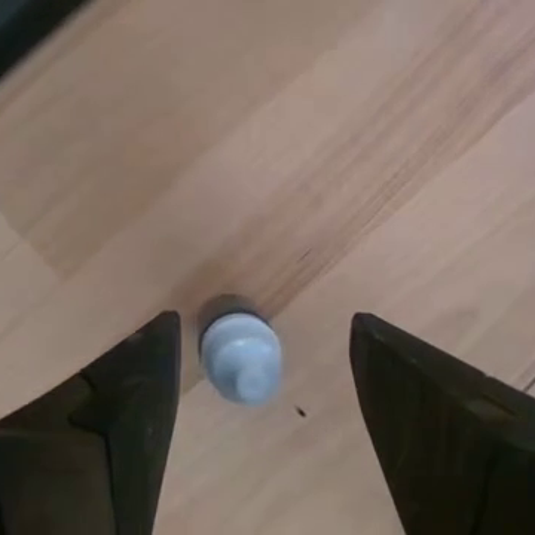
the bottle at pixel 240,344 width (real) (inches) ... 0.7
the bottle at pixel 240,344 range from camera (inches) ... 4.2
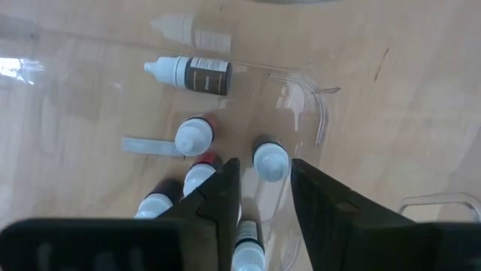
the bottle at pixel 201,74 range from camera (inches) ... 5.0
